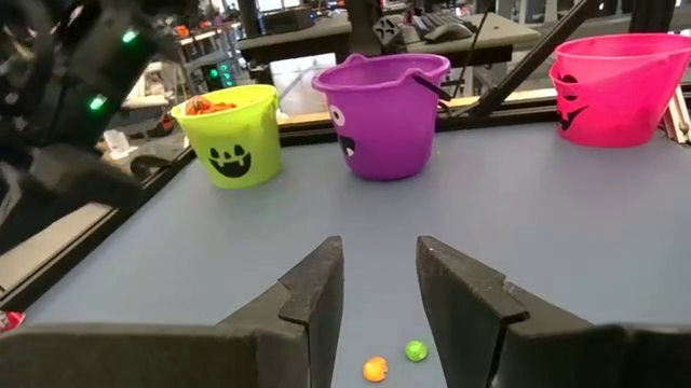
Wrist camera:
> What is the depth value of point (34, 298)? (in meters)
Estimated at 0.350 meters.
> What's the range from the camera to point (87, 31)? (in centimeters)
25.4 centimeters, roughly.
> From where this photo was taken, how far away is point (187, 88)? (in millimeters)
3725 millimeters, roughly.
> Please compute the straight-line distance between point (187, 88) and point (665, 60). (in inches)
I'd say 159.9 inches.
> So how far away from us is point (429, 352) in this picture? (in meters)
Its depth is about 0.241 meters.
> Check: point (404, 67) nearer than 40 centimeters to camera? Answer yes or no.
No.
